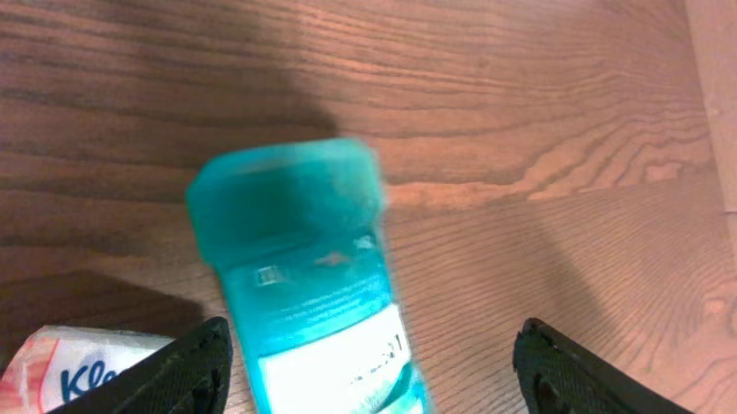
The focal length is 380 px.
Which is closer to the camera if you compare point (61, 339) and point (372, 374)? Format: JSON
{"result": "point (61, 339)"}

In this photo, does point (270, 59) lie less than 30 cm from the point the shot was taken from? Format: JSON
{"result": true}

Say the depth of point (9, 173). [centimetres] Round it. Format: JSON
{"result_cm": 12}

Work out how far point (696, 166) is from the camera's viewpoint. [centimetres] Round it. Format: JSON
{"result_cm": 50}

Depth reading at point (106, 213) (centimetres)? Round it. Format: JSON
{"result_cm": 13}

